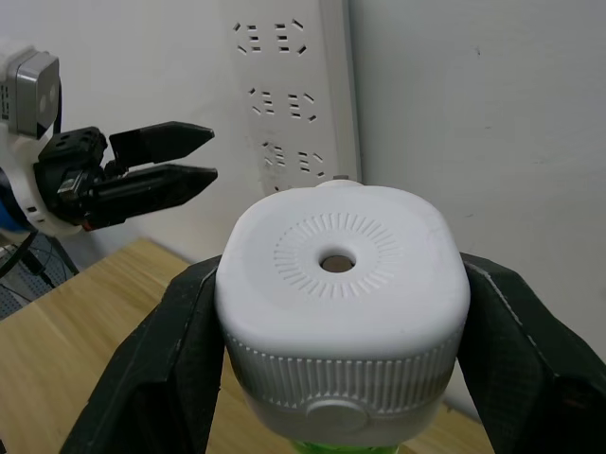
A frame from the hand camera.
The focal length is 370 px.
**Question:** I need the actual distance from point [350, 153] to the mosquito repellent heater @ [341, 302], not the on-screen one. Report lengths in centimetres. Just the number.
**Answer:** 21.7

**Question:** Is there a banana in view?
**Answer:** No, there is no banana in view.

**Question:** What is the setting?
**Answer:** It is a light wooden tabletop beside a plain pale wall.

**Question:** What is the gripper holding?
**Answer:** A white, rounded plastic device with a hole on top

